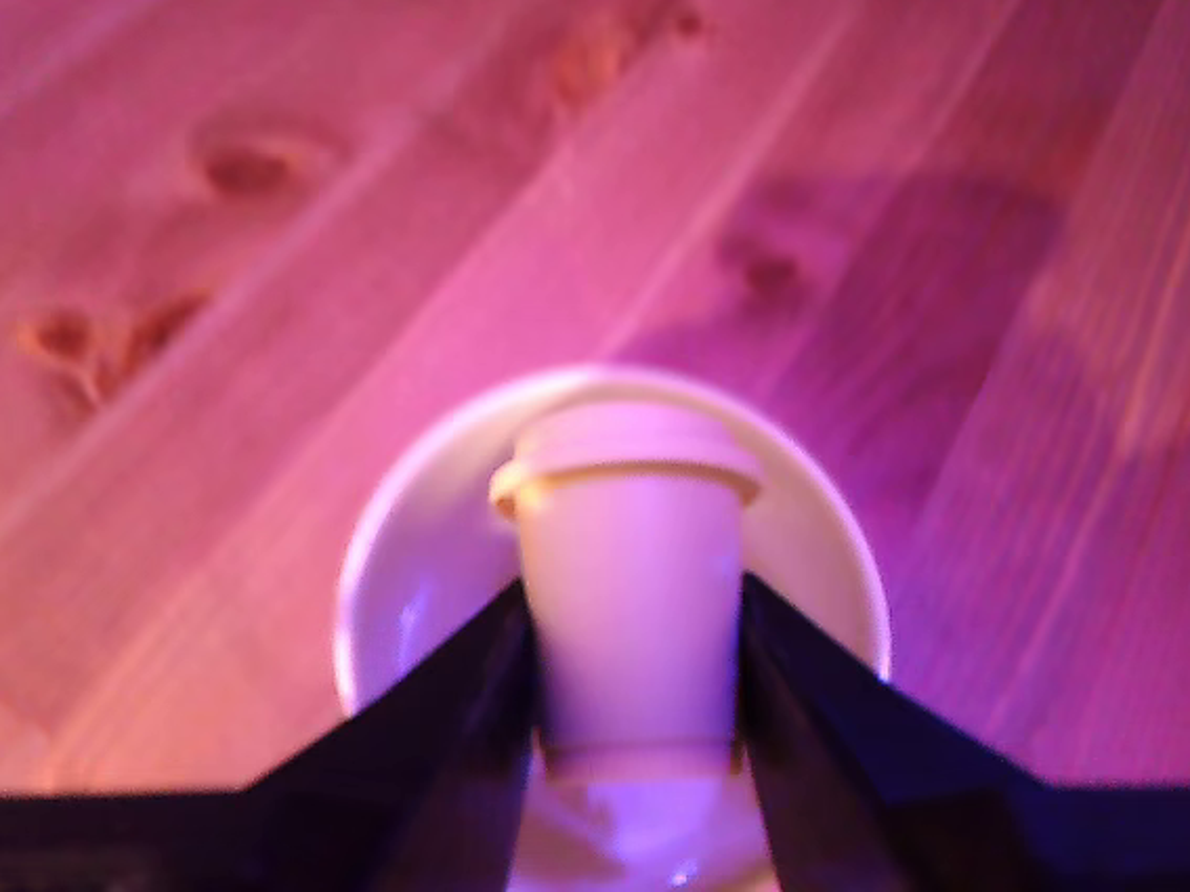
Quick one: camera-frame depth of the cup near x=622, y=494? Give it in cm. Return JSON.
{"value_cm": 11.6}

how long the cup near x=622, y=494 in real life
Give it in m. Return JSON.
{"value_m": 0.044}

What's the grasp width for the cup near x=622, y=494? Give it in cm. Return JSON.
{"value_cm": 2.7}

